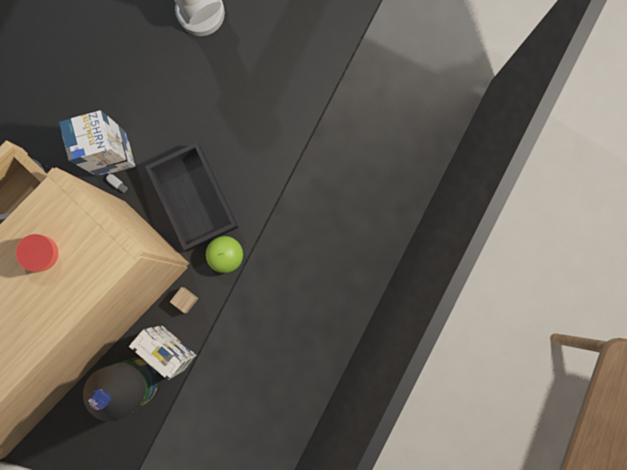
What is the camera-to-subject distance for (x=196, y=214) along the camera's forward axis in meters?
1.688

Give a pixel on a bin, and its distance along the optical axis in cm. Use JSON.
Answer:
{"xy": [191, 197], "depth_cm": 169.0}

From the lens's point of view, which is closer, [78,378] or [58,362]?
[58,362]

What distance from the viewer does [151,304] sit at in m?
1.672

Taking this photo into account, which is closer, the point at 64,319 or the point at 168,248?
the point at 64,319

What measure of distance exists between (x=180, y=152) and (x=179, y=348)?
364 mm

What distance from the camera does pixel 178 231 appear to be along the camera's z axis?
1.636m

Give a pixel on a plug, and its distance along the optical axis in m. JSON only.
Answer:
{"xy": [116, 182], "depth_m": 1.683}

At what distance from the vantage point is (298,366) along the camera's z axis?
2317 millimetres

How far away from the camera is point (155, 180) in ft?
5.388

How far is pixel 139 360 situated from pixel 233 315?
722 mm

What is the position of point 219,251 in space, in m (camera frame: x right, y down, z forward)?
(-0.174, 0.030, 1.623)

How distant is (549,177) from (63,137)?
1.357 metres

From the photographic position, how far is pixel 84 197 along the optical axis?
123.4cm

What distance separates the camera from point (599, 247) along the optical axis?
7.671ft

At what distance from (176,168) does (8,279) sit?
529mm

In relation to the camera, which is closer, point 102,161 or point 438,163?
point 102,161

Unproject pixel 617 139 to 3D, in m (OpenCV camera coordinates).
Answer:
(0.816, -0.255, 2.358)

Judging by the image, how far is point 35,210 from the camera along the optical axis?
4.048 feet
